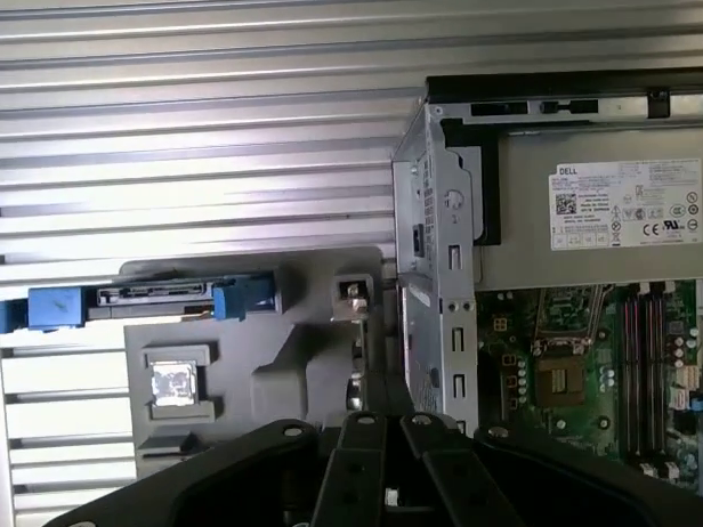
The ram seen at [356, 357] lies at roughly 32.2 centimeters from the camera.
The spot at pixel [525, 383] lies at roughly 36.8 centimeters from the camera.
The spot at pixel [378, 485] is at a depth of 8.3 centimeters.
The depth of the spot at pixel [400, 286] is 36.3 centimeters.
